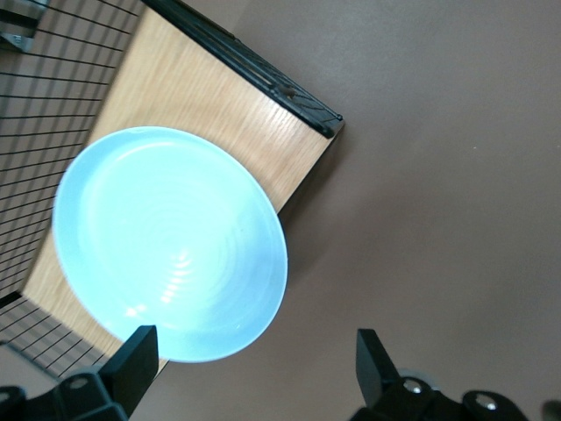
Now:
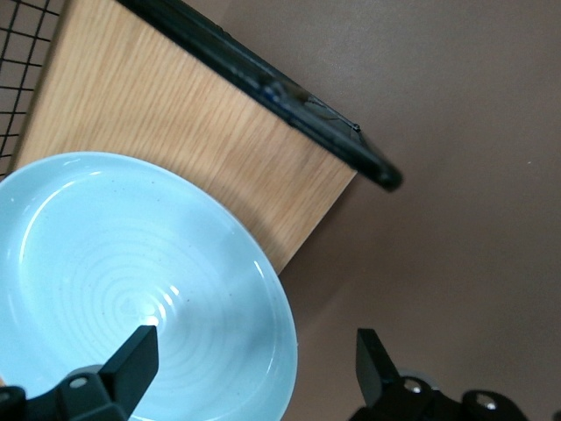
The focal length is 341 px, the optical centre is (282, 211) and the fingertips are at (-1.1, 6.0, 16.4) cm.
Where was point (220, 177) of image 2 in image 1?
[237, 146]
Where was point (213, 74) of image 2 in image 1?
[234, 75]
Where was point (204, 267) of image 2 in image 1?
[224, 210]
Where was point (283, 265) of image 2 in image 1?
[280, 207]
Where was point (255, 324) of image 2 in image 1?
[258, 251]
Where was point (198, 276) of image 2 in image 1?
[220, 217]
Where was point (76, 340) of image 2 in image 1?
[127, 266]
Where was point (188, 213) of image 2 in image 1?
[214, 170]
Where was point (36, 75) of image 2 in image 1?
[110, 74]
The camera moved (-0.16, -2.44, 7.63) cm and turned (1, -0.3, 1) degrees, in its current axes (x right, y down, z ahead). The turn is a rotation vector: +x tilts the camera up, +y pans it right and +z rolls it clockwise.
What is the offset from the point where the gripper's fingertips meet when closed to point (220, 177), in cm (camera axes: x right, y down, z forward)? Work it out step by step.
Same point in image 1: (237, 146)
Lens distortion: small
Corrected for the turn = (237, 146) rotated by (-1, 0.3, -1) degrees = (238, 153)
Parallax in y = 153 - 177 = -24 px
Pixels from centre = 153 - 211 = -58 px
Depth = (focal length · move down - pixels from centre · move ahead) / parallax = (341 · (-2.44) - (-58) · 7.63) / (-24) = (-832.04 - (-442.54)) / (-24) = -389.5 / (-24) = 16.2 cm
Right of the camera = (x - centre x) · depth / focal length = (220 - 282) · 16.2 / 341 = -2.9 cm
Down from the camera = (y - centre y) · depth / focal length = (177 - 211) · 16.2 / 341 = -1.6 cm
Offset = (right, down, depth) - fingertips = (-2.9, -1.6, 16.2) - (-1.1, 6.0, 16.4) = (-1.8, -7.6, -0.2) cm
Between the fingers? no
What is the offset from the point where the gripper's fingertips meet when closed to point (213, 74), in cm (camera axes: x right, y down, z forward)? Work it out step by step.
Same point in image 1: (234, 75)
Lens distortion: small
Corrected for the turn = (234, 75) rotated by (-1, 0.3, -1) degrees = (234, 83)
Parallax in x = 234 - 213 = 21 px
Pixels from centre = 234 - 282 = -48 px
Depth = (focal length · move right - pixels from centre · move ahead) / parallax = (341 · (-0.16) - (-48) · 7.63) / 21 = (-54.56 - (-366.24)) / 21 = 311.68 / 21 = 14.8 cm
Right of the camera = (x - centre x) · depth / focal length = (213 - 282) · 14.8 / 341 = -3.0 cm
Down from the camera = (y - centre y) · depth / focal length = (74 - 211) · 14.8 / 341 = -5.9 cm
Offset = (right, down, depth) - fingertips = (-3.0, -5.9, 14.8) - (-1.1, 6.0, 16.4) = (-1.9, -11.9, -1.6) cm
Between the fingers? no
